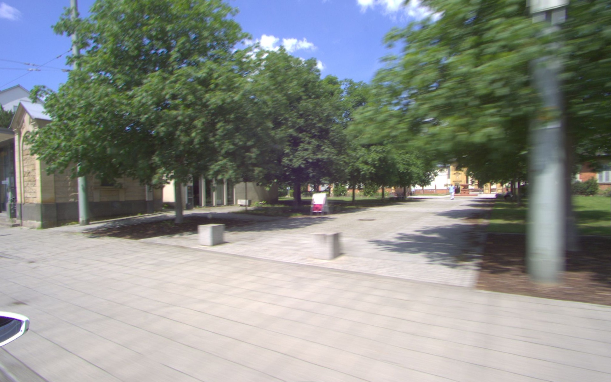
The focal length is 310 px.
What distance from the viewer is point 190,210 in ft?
64.7

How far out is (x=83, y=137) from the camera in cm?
877

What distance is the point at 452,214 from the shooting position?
16144 mm

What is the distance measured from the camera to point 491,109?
5018 mm

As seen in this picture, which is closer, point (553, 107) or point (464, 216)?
point (553, 107)

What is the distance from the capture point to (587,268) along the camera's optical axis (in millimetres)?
5113

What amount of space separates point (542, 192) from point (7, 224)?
66.6 feet

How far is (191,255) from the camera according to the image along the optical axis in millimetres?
6989

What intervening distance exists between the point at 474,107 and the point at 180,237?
27.6 ft

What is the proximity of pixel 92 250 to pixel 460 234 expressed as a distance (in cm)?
1022

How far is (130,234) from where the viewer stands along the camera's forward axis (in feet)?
35.2

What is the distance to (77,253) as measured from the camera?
25.7 feet

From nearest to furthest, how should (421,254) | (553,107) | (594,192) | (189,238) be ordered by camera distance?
(553,107) < (421,254) < (189,238) < (594,192)

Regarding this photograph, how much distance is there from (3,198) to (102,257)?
1661cm

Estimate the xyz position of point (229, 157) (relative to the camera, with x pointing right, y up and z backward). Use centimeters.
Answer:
(-247, 122, -1013)

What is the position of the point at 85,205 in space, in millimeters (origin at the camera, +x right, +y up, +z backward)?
(-9766, -348, -13817)

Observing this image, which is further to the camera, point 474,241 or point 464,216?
point 464,216

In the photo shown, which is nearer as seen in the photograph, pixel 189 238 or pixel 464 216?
pixel 189 238

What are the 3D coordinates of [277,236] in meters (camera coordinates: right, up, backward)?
(-0.85, -1.15, -9.48)

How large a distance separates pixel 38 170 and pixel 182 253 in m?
10.9

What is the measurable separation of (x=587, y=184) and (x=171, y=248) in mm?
45406

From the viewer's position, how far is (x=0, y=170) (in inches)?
740

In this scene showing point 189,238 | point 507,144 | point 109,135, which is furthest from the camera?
point 109,135
